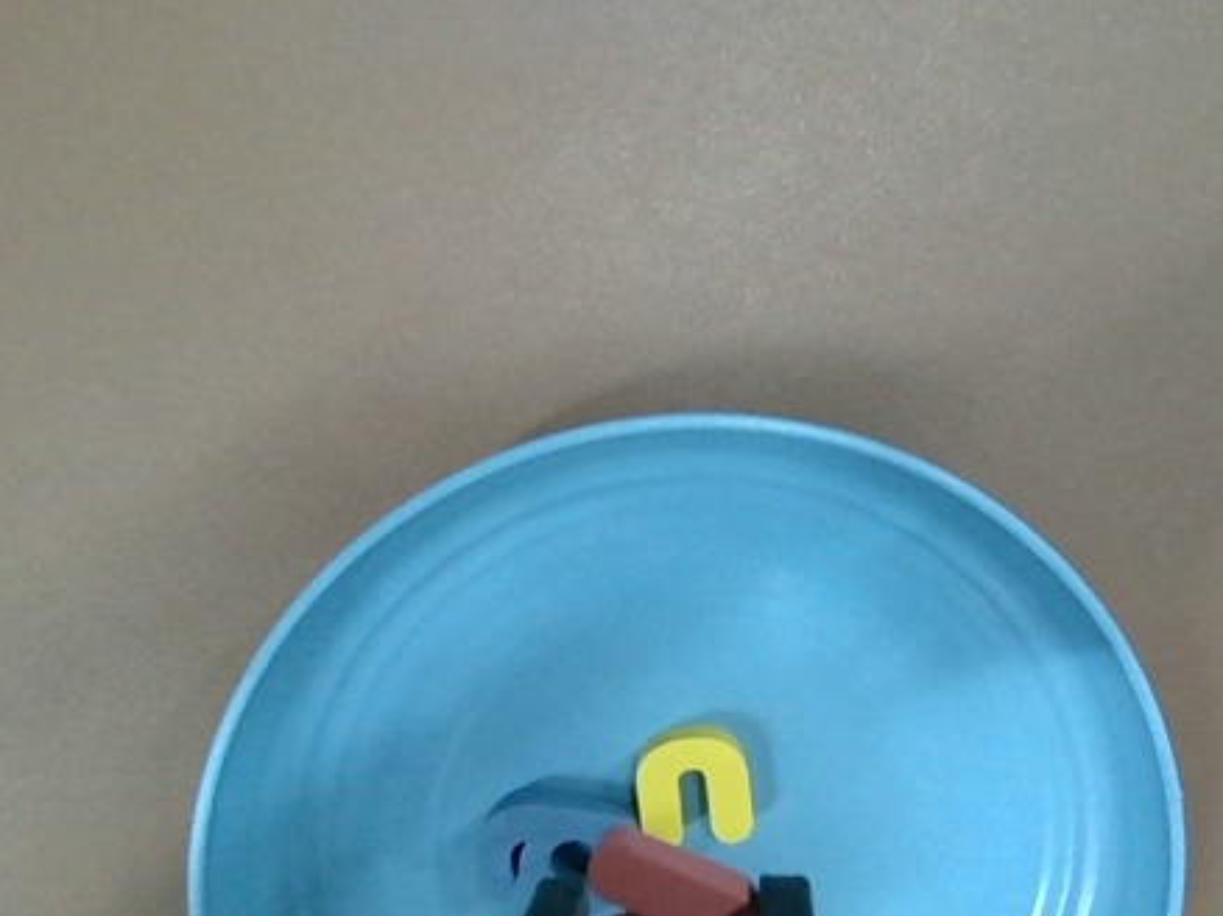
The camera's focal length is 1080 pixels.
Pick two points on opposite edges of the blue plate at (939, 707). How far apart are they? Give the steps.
Actual span ≈ 18.1 cm
Edges: (215, 741), (1165, 737)
Apparent span = √((1165 - 215)² + (741 - 737)²) = 950 px
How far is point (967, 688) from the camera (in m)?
0.229
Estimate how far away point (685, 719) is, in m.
0.229
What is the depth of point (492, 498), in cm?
20.6
